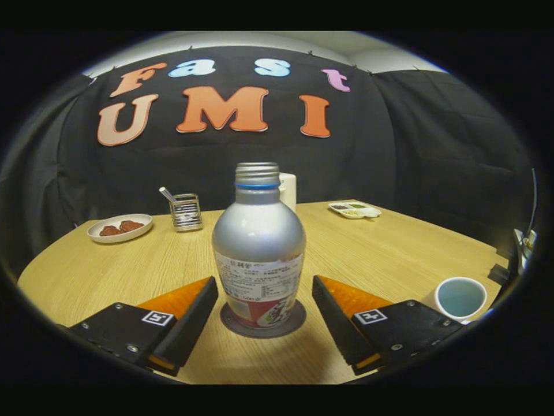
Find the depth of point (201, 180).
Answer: Around 60.1 centimeters.
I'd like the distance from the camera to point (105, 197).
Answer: I'd say 48.8 centimeters.
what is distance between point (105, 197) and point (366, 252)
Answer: Somewhere around 83.5 centimeters.
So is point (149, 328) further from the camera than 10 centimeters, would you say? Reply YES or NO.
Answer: NO
